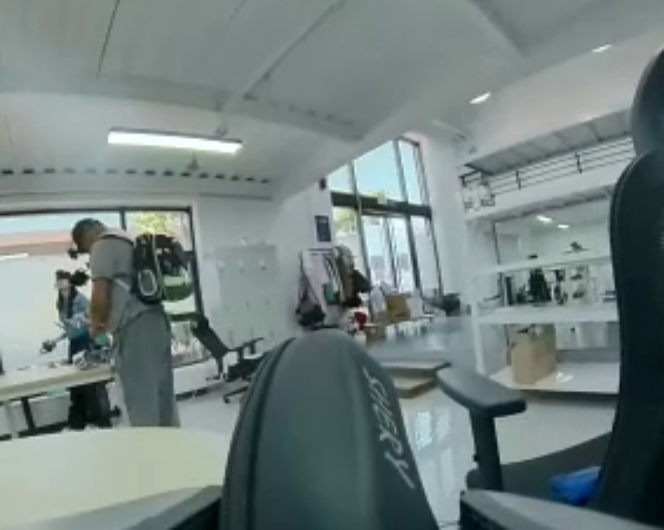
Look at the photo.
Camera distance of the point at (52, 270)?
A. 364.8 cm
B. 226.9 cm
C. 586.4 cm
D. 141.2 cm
A
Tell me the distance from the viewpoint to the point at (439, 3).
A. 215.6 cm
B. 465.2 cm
A
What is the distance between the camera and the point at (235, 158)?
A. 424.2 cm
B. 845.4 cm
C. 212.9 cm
A
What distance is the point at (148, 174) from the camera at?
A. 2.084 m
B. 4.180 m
B
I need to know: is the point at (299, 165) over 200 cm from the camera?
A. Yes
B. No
A
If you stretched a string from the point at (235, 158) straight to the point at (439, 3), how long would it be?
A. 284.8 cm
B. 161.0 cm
A
